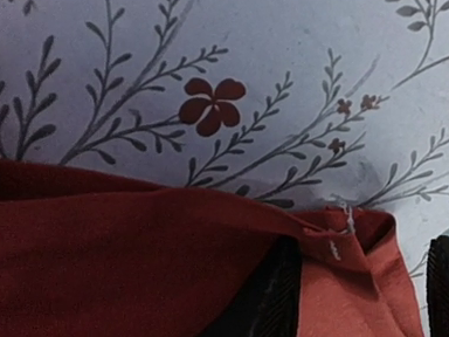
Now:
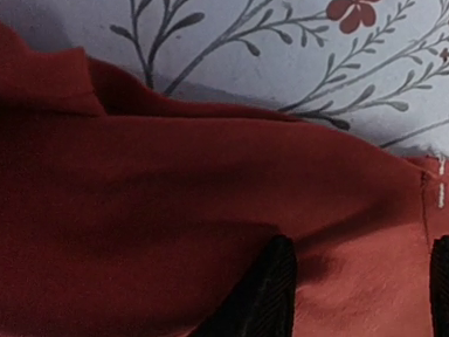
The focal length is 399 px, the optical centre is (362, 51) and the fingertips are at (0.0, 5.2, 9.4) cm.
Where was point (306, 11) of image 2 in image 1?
[157, 116]
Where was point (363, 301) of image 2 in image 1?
out of view
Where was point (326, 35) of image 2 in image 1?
[183, 140]
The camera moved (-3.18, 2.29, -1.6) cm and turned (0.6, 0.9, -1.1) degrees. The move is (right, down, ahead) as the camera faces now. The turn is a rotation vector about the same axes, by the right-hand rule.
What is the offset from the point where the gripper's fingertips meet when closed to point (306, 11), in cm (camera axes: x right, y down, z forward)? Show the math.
Same point in image 1: (157, 116)
Lens distortion: too large to triangulate
Depth ≈ 9.1 cm
Right of the camera = (x − centre x) × depth / focal length = (306 − 362) × 9.1 / 399 = -1.3 cm
Down from the camera = (y − centre y) × depth / focal length = (11 − 51) × 9.1 / 399 = -0.9 cm
Offset = (right, down, depth) − fingertips = (-1.3, -0.9, 9.1) − (0.0, 5.2, 9.4) = (-1.3, -6.1, -0.3) cm
Between the fingers? no
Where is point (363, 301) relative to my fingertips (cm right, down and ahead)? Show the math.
Same point in image 1: out of view, so can't triangulate
Depth ≈ 11.1 cm
Right of the camera ≈ 0.0 cm
Down from the camera ≈ 8.0 cm
Offset = (right, down, depth) − fingertips = (0.0, 8.0, 11.1) − (0.0, 5.2, 9.4) = (0.0, 2.8, 1.7) cm
Between the fingers? no
